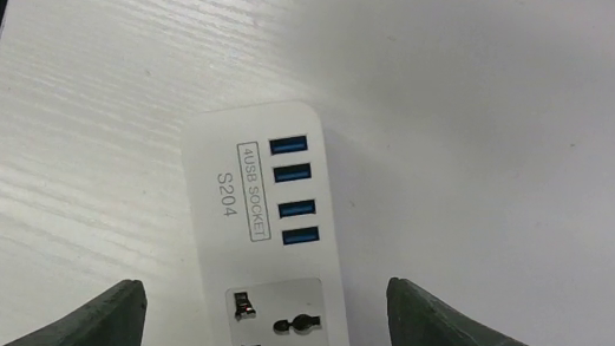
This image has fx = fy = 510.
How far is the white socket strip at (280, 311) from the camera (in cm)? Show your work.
Actual span ≈ 4.8 cm
Endpoints: (210, 321), (344, 303)
Apparent span = √((344 − 210)² + (321 − 303)²) = 135 px
Depth = focal length × actual span ÷ apparent span = 510 × 4.8 ÷ 135 = 18.1 cm
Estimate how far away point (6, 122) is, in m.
0.199
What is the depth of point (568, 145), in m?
0.202
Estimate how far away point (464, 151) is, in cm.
20.2
